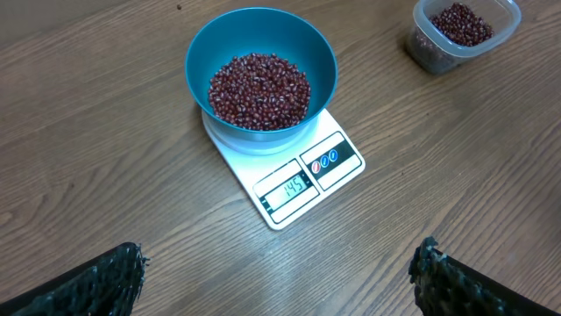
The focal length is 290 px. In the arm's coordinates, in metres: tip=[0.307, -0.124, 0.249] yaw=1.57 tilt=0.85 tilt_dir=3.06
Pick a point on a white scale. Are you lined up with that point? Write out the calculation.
White scale: pixel (291, 170)
Where the gripper would land if lowered vertically: (260, 272)
Error right in the picture: about 0.035 m
Error up in the picture: about 0.119 m
Picture right, in the arm's axes = (cos(yaw), sin(yaw)) = (cos(1.57), sin(1.57)) = (0.001, 1.000)
Picture up, in the arm's axes = (-sin(yaw), cos(yaw)) = (-1.000, 0.001)
Move = error right * picture right + error up * picture up = 0.035 * (0.001, 1.000) + 0.119 * (-1.000, 0.001) = (-0.119, 0.035) m
Goal = tip + move = (0.307, -0.124) + (-0.119, 0.035) = (0.188, -0.089) m
Distance to move = sqrt((-0.119)^2 + 0.035^2) = 0.124 m
Lined up (within 0.02 m)? 0.124 >= 0.02, so no
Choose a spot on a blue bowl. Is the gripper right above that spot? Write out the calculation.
Blue bowl: pixel (250, 30)
Where the gripper would land if lowered vertically: (260, 272)
Error right in the picture: about -0.024 m
Error up in the picture: about 0.281 m
Picture right, in the arm's axes = (cos(yaw), sin(yaw)) = (cos(1.57), sin(1.57)) = (0.001, 1.000)
Picture up, in the arm's axes = (-sin(yaw), cos(yaw)) = (-1.000, 0.001)
Move = error right * picture right + error up * picture up = -0.024 * (0.001, 1.000) + 0.281 * (-1.000, 0.001) = (-0.281, -0.024) m
Goal = tip + move = (0.307, -0.124) + (-0.281, -0.024) = (0.026, -0.148) m
Distance to move = sqrt((-0.281)^2 + (-0.024)^2) = 0.282 m
Lined up (within 0.02 m)? 0.282 >= 0.02, so no
